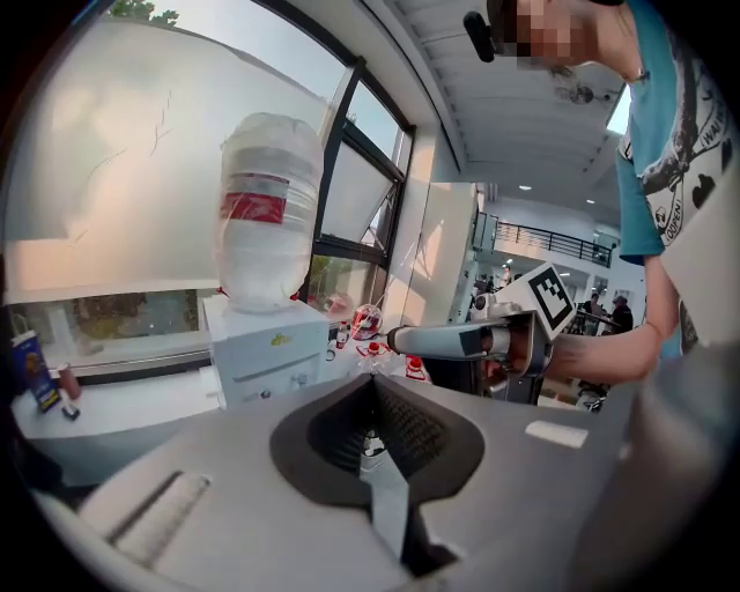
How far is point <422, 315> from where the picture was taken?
about 152.8 cm

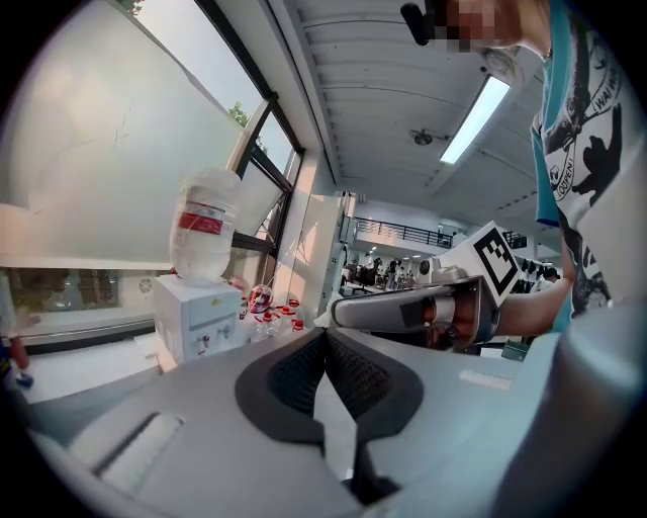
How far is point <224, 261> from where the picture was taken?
about 56.7 cm

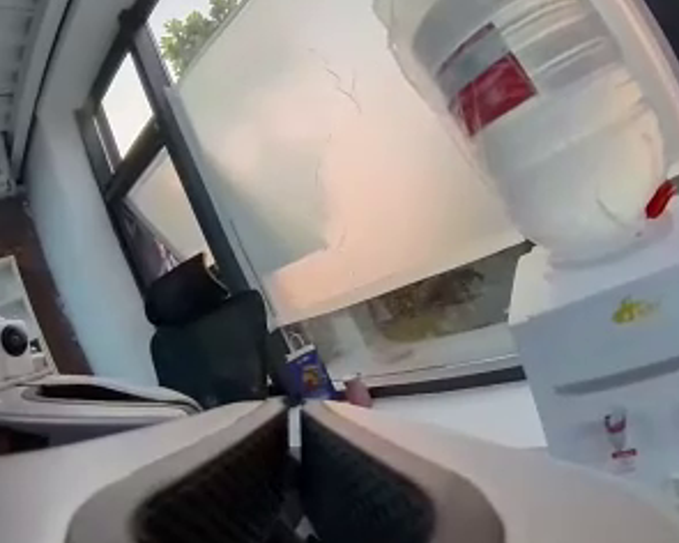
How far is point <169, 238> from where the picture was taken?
about 188.6 cm

